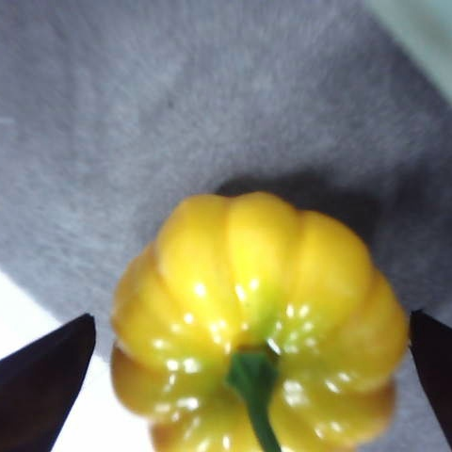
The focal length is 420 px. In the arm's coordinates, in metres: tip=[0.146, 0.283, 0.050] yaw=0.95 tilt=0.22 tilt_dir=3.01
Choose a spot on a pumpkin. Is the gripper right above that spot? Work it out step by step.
Pumpkin: pixel (258, 315)
Spot straight below the gripper: (254, 326)
Offset right in the picture: about 0.003 m
Offset up in the picture: about 0.013 m
Picture right, in the arm's axes = (cos(yaw), sin(yaw)) = (cos(0.95), sin(0.95)) = (0.582, 0.813)
Picture up, in the arm's axes = (-sin(yaw), cos(yaw)) = (-0.813, 0.582)
Move = offset right * picture right + offset up * picture up = 0.003 * (0.582, 0.813) + 0.013 * (-0.813, 0.582) = (-0.009, 0.010) m
Goal = tip + move = (0.146, 0.283) + (-0.009, 0.010) = (0.137, 0.293) m
Length of the move = sqrt((-0.009)^2 + 0.010^2) = 0.013 m
Lined up (within 0.02 m)? 0.013 < 0.02, so yes
